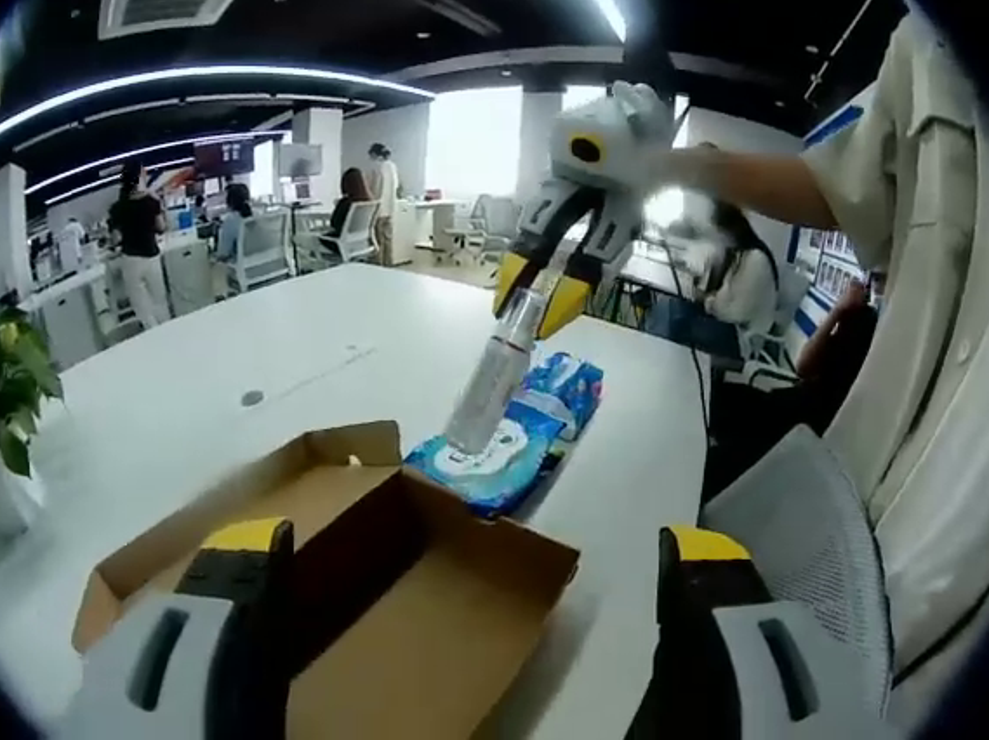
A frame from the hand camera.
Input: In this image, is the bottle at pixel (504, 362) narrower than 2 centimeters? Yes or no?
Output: No.
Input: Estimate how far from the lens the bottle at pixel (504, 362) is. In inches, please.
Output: 9.7 inches.
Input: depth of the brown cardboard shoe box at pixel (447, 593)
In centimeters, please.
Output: 26.3 centimeters.
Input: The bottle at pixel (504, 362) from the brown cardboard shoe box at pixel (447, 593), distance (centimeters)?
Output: 20.0 centimeters.
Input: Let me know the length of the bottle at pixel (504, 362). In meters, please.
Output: 0.124 meters.
